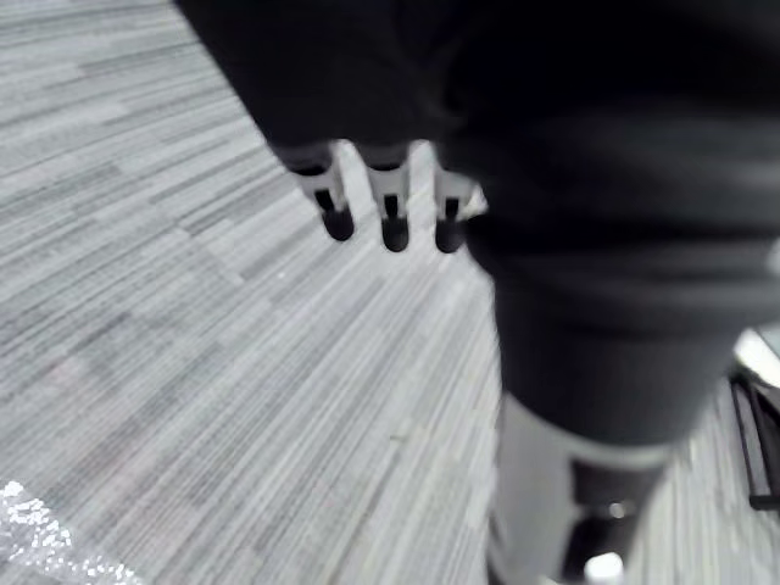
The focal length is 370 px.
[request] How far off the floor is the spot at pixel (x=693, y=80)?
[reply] It's 21.2in up.
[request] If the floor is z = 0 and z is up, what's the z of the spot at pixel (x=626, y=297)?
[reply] Its height is 20.3in.
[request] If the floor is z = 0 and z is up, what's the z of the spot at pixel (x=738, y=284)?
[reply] Its height is 20.7in.
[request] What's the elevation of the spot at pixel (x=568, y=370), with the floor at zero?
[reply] Its height is 19.6in.
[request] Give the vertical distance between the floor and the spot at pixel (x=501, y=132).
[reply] It's 20.4in up.
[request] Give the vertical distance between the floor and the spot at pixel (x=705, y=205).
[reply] Its height is 20.9in.
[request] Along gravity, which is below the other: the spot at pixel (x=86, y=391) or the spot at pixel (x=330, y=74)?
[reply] The spot at pixel (x=86, y=391) is lower.
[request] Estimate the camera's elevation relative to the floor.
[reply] The camera is at 21.4in.
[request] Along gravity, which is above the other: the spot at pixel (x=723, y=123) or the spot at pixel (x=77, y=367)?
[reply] It's the spot at pixel (x=723, y=123).
